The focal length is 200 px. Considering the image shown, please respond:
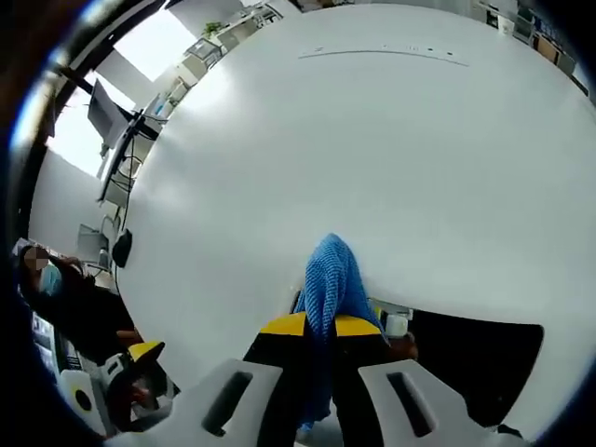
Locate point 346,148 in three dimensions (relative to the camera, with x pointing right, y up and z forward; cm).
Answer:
(3.6, 7.3, 17.0)

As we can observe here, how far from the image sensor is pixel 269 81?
26.7cm

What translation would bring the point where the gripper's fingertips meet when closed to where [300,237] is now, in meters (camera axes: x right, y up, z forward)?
(-0.018, 0.046, 0.032)

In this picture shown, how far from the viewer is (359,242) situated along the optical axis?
14.1 centimetres

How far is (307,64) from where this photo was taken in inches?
9.82

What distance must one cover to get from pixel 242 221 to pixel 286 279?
0.076m

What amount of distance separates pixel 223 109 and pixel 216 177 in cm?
16.8

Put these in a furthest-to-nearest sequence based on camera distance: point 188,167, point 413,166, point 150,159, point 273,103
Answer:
point 150,159 > point 188,167 > point 273,103 > point 413,166

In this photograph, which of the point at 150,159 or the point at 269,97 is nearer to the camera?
the point at 269,97

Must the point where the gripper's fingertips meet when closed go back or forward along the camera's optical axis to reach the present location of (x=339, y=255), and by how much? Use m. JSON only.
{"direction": "back", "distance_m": 0.021}

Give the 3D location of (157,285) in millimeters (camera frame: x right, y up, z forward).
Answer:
(-225, -88, 219)

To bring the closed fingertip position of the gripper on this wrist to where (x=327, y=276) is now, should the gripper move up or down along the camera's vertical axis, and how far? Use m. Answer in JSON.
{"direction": "up", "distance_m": 0.030}

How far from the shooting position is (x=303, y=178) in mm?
177

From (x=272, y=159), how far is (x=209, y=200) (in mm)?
93

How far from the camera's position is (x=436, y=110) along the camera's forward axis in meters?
0.148

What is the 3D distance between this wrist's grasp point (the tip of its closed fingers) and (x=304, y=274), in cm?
3.2

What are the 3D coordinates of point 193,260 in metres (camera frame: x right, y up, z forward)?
(-0.135, -0.040, 0.199)

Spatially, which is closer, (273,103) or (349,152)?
(349,152)

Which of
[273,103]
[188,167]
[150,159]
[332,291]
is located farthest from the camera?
[150,159]

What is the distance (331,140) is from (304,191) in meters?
0.060

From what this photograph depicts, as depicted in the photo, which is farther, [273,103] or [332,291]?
[273,103]

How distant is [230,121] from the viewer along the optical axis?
26.1 cm

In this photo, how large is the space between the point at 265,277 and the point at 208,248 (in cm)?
8.4

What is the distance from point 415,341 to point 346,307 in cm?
6.2

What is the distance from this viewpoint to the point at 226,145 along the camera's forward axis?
24.0cm

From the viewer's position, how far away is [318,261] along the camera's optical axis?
0.341ft

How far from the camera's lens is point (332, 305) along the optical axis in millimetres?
92
